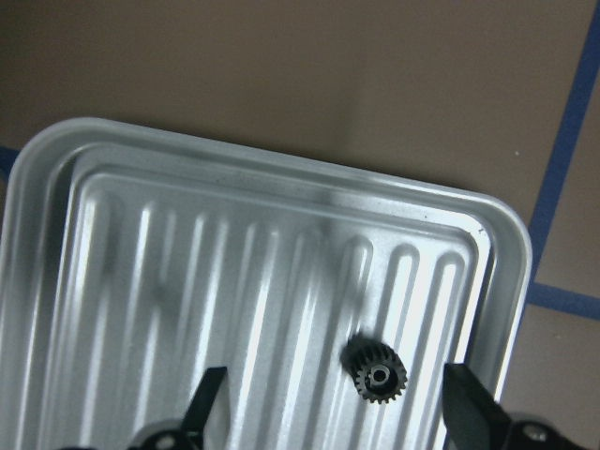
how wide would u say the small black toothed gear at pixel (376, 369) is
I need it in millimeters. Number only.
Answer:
21
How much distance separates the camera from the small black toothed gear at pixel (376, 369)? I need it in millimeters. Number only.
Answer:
179
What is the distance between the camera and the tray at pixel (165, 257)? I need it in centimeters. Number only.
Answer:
17.2
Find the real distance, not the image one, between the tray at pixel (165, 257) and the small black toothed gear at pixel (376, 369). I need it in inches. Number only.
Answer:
3.8
